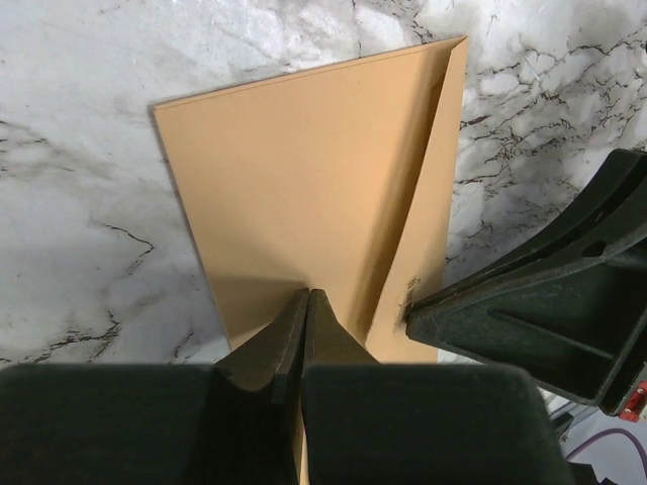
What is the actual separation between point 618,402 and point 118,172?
0.637 ft

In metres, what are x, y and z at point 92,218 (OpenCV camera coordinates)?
(-0.060, -0.007, 0.100)

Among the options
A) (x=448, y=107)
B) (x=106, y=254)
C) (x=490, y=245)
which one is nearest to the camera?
(x=106, y=254)

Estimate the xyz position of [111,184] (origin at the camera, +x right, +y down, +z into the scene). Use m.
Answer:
(-0.054, -0.016, 0.099)

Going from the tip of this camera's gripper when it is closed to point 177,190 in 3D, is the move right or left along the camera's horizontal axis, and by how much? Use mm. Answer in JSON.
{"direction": "left", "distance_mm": 34}

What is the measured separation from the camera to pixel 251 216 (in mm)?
123

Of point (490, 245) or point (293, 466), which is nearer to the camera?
point (293, 466)

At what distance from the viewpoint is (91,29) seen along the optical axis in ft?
0.274

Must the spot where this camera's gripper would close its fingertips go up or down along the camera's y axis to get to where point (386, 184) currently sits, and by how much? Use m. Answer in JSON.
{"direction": "up", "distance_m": 0.042}

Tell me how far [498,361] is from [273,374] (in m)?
0.138

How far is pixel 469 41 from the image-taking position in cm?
14.3

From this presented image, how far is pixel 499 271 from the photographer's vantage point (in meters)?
0.178

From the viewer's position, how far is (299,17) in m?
0.106

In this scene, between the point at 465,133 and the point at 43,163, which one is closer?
the point at 43,163

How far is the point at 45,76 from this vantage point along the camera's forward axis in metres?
0.083

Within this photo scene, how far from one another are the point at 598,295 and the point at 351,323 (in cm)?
10.1

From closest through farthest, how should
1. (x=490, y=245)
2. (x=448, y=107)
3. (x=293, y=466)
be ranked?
1. (x=293, y=466)
2. (x=448, y=107)
3. (x=490, y=245)

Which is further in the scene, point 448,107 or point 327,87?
point 448,107

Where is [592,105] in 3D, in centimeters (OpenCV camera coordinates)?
(14.3, -7.6, 21.1)

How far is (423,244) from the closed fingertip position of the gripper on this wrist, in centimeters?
6.0

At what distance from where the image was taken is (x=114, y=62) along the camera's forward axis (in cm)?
8.8

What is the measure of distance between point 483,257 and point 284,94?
15.3 centimetres

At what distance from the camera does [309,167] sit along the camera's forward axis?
0.127m

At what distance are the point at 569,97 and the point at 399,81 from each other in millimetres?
117

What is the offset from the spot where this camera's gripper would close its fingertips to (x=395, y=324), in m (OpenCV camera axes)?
(0.040, 0.018, 0.040)

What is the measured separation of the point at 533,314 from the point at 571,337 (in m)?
0.017

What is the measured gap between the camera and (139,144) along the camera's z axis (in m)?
0.098
